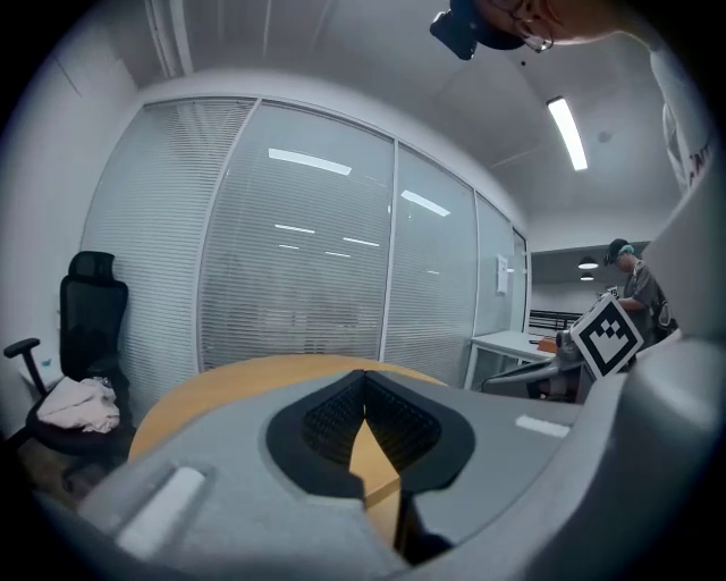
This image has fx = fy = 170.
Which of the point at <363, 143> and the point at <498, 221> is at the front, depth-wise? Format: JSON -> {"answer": "point at <363, 143>"}
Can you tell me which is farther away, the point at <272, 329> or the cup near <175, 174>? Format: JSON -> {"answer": null}
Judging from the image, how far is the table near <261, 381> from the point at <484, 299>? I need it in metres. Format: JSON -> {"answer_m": 2.075}
